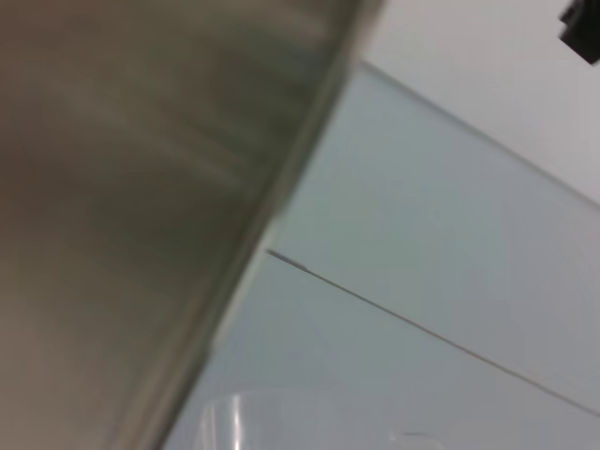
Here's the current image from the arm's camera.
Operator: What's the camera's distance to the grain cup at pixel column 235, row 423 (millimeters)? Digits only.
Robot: 448
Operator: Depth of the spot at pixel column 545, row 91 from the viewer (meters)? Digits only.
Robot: 0.790
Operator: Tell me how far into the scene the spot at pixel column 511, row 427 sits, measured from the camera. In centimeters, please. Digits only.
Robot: 56.9
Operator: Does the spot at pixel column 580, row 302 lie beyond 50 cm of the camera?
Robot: yes
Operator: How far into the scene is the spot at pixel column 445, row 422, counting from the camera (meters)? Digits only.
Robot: 0.538
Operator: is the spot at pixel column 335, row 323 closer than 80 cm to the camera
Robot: yes
